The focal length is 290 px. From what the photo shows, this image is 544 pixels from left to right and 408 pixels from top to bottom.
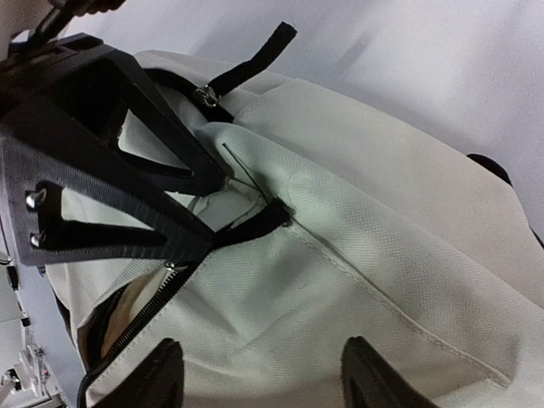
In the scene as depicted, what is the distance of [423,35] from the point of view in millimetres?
164

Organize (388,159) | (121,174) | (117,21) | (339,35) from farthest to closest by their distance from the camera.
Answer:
(117,21) → (339,35) → (388,159) → (121,174)

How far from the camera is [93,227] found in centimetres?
9.8

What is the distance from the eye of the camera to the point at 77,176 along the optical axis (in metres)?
0.071

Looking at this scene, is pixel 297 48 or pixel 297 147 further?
pixel 297 48

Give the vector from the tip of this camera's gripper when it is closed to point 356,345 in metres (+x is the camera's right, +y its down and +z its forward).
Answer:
(0.028, -0.004, -0.006)

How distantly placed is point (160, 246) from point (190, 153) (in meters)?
0.045

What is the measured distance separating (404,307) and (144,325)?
4.40 inches

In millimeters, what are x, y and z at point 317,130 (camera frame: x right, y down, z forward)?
(24, -34, 130)

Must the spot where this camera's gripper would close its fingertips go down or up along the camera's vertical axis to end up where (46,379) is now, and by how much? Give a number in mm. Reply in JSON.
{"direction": "down", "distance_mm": 568}

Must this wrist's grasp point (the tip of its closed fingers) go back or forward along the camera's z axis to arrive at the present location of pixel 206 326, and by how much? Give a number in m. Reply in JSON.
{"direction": "forward", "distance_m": 0.027}

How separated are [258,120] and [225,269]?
0.069 m

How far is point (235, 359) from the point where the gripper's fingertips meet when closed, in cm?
3.1

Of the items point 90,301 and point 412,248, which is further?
point 90,301

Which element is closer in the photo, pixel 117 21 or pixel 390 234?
pixel 390 234

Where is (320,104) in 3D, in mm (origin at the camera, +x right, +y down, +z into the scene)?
(27, -51, 140)

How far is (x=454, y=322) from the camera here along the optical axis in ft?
0.275

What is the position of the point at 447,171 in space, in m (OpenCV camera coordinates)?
(0.081, -0.015, 0.113)

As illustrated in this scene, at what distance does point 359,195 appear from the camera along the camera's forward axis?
0.106 m

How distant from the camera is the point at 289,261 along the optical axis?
116mm

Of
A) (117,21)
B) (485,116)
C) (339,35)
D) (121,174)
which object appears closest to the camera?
(121,174)

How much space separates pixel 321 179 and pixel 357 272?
38 mm

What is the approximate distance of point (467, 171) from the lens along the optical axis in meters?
0.111

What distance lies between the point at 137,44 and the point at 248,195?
32.3 centimetres

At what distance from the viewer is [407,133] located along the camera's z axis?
128mm

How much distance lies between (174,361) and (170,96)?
0.432 ft

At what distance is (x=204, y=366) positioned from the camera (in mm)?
119
